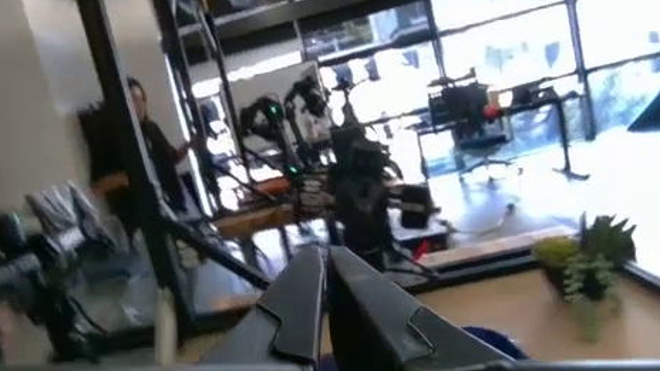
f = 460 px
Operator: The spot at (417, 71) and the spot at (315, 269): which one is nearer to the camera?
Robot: the spot at (315, 269)
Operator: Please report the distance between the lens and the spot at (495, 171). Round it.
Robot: 16 ft
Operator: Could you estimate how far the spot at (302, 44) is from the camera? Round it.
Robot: 16 ft
